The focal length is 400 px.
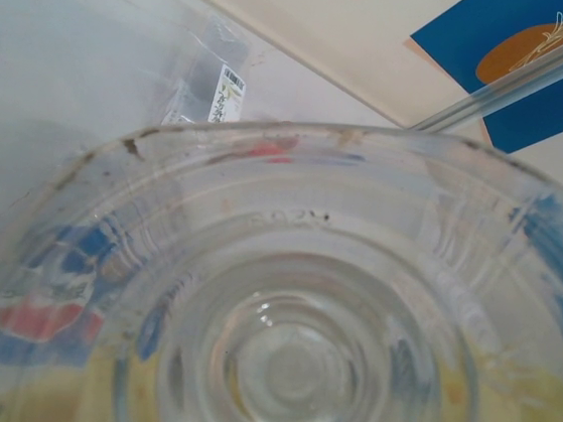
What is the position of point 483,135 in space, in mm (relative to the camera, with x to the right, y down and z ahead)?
(413, -154, 804)

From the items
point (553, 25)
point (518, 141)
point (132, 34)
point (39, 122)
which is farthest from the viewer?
point (518, 141)

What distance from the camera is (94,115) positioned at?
32.6 cm

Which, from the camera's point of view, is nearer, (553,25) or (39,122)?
(39,122)

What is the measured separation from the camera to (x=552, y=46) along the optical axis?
0.70m

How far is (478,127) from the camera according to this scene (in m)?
0.81

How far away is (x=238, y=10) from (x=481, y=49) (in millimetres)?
428

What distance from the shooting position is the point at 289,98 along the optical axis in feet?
1.80

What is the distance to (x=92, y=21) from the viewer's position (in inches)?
14.10

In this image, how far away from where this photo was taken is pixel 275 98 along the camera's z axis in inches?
20.66

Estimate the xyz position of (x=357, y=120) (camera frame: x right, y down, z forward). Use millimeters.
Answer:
(129, -154, 677)

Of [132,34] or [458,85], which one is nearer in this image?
[132,34]

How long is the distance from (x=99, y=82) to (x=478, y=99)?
0.73 metres

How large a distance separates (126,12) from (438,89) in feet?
1.95

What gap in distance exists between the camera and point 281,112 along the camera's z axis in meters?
0.52

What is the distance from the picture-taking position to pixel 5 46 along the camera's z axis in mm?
294

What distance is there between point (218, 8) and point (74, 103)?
0.28 meters
